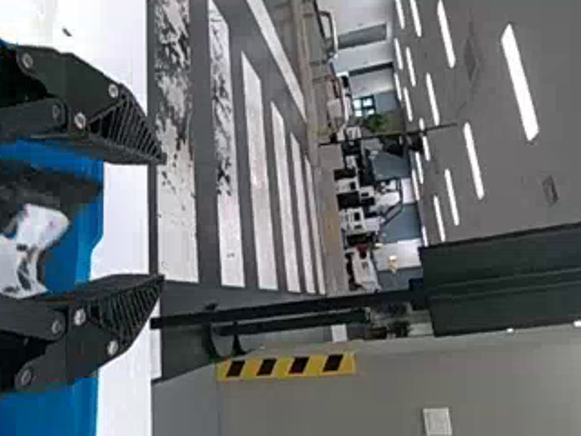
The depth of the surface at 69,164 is 0.30 m.
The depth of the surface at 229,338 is 2.42 m.
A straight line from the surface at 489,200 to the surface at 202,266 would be 4.93 m long.
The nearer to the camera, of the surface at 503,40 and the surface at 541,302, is the surface at 541,302.
